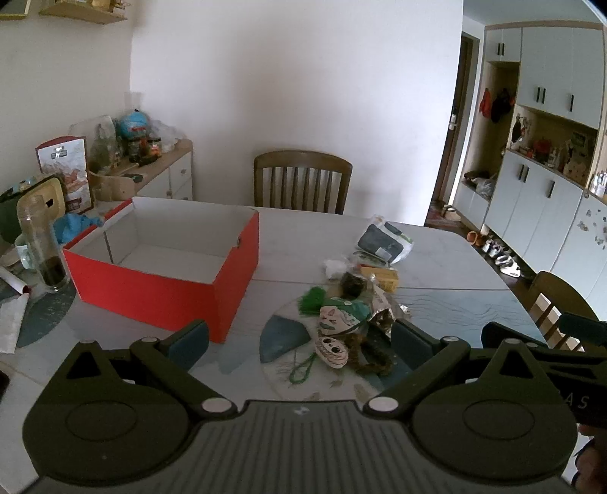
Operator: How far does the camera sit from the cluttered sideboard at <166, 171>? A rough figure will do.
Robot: 96 centimetres
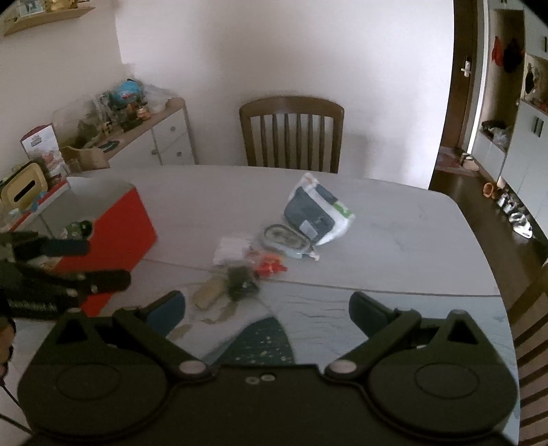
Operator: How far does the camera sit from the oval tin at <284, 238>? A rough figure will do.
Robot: 37 centimetres
